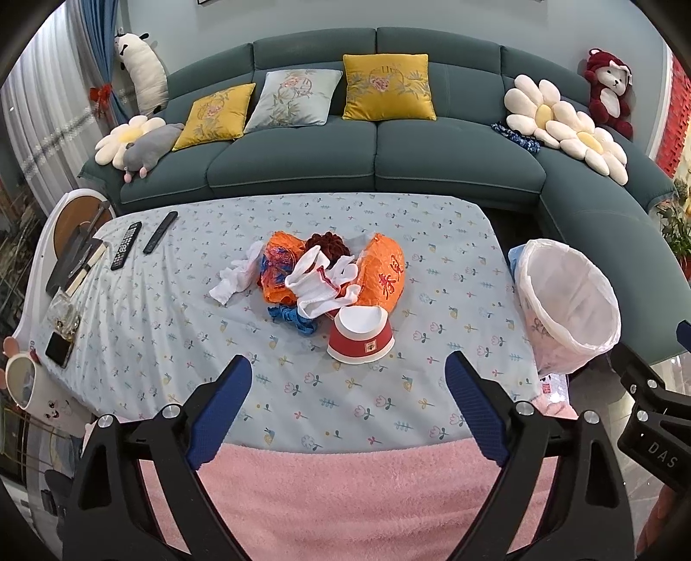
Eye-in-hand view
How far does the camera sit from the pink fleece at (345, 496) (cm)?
Its depth is about 22.0 cm.
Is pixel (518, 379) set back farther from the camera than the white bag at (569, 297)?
Nope
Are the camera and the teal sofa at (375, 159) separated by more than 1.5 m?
Nope
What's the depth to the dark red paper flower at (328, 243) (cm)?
Looks like 40.0 cm.
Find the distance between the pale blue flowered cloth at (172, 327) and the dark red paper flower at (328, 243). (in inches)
Approximately 12.2 in.
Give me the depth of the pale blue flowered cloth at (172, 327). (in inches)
Somewhere near 15.3 in.
